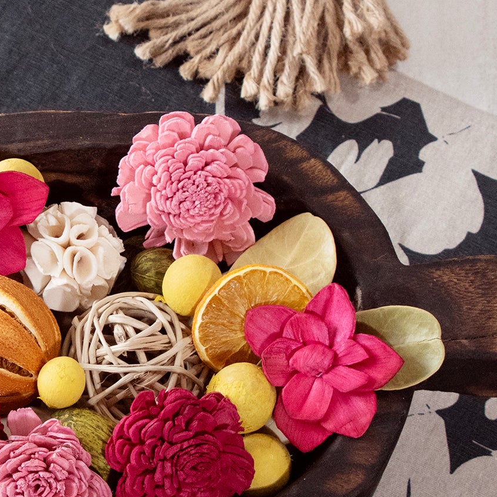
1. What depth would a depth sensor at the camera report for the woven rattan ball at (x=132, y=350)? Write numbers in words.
Twenty-four inches.
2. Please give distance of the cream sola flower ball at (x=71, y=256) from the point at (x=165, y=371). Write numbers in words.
Two inches.
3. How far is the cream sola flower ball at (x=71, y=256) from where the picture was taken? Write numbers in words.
Twenty-four inches.
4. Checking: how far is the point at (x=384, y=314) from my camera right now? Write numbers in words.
Twenty-four inches.
